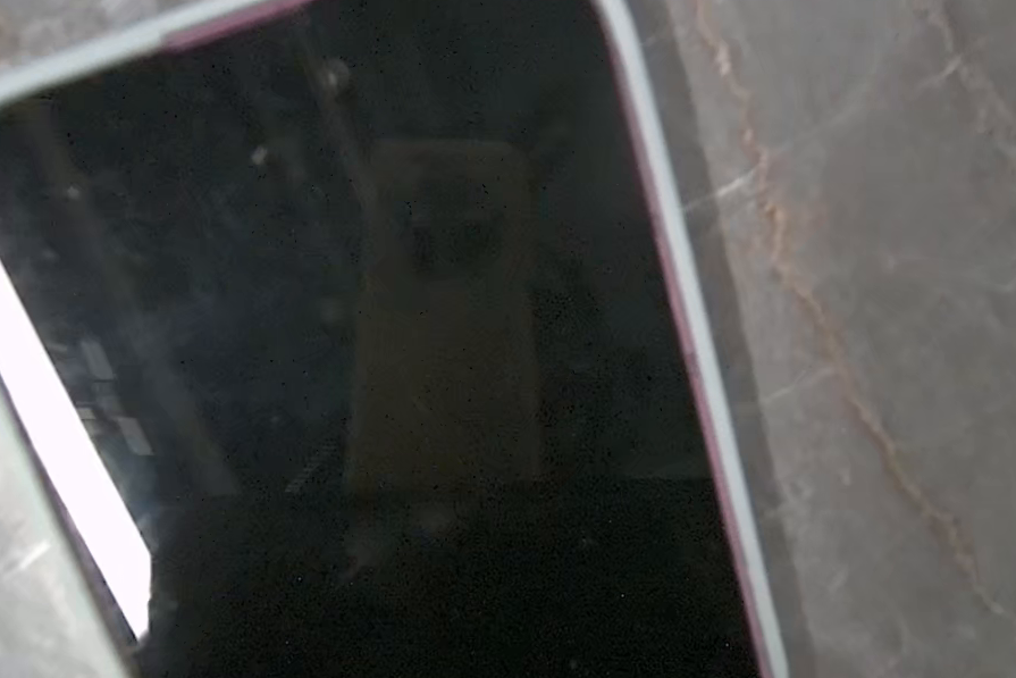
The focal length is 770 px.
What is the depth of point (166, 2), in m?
0.086
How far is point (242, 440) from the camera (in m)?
0.093
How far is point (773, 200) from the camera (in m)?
0.094
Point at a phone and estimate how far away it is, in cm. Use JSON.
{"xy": [319, 250], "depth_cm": 9.0}
